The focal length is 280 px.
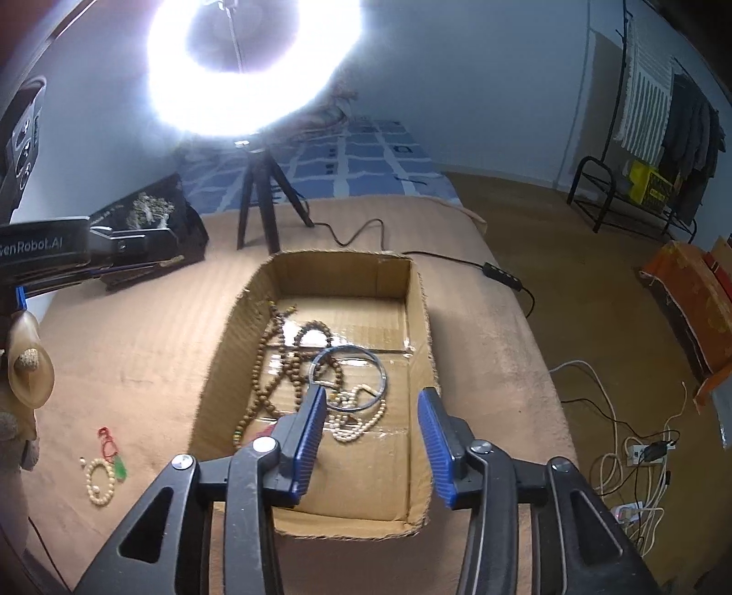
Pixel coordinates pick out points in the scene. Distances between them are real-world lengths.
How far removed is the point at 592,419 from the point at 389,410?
0.678 m

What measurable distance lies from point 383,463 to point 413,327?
5.36 inches

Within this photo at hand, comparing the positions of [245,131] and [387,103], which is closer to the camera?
[245,131]

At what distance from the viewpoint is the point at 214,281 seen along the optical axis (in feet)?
1.232

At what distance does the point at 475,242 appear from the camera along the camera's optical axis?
447 millimetres

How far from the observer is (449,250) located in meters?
0.423

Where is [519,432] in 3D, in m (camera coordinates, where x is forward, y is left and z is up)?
(0.234, -0.150, -0.114)

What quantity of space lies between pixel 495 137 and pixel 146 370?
1.926 m

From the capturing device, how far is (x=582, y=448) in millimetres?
493

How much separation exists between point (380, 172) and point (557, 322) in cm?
70.8

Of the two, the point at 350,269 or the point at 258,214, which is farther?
the point at 258,214

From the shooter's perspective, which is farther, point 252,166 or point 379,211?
point 379,211

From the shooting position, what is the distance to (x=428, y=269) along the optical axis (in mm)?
388

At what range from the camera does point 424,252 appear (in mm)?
411

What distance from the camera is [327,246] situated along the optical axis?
424mm

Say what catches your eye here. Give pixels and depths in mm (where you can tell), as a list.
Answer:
- ring light (252, 69)
- cream bead bracelet (101, 476)
- red cord (108, 442)
- pale pearl strand (357, 424)
- black tripod (263, 206): 338 mm
- power strip (637, 451)

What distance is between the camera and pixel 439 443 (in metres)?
0.082

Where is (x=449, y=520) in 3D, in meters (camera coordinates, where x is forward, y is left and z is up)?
(0.185, -0.068, -0.171)
